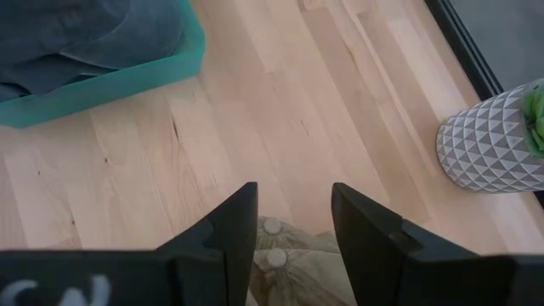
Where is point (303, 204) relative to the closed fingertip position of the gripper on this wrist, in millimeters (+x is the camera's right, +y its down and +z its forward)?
(31, 50, 256)

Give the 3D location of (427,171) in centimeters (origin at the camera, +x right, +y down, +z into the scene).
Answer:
(23.3, 2.8, 41.4)

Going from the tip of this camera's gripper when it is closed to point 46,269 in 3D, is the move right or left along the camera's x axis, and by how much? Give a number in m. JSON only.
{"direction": "left", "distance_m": 0.039}

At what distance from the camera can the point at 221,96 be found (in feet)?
1.239

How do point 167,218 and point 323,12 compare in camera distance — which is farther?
point 323,12

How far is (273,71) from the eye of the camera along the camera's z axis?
0.402 metres

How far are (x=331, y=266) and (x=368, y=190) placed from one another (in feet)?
0.613

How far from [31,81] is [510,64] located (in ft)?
7.794

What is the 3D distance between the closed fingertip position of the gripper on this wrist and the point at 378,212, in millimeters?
36

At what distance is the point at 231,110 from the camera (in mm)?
376

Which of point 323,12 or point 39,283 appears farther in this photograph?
point 323,12

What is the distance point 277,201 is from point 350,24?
0.313 metres

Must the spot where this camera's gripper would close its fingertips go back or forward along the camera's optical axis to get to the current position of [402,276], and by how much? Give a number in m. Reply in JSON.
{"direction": "back", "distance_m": 0.049}

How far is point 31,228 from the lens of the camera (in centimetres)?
30.0

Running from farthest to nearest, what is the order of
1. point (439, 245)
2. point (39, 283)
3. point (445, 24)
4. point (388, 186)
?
point (445, 24)
point (388, 186)
point (439, 245)
point (39, 283)

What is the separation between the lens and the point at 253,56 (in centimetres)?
40.2

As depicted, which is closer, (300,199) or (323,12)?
(300,199)

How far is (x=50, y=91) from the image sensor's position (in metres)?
0.273

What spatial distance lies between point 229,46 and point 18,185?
1.008ft

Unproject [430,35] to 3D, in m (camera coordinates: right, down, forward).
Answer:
(0.277, -0.205, 0.479)

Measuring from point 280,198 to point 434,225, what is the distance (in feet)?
0.759

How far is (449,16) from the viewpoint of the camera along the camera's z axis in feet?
1.542

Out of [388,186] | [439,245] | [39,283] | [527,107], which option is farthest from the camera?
[388,186]

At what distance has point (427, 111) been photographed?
440 mm

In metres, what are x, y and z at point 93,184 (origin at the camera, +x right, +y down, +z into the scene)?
(-0.209, 0.038, 0.321)

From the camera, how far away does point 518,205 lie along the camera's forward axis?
431mm

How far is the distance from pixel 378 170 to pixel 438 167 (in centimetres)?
10.2
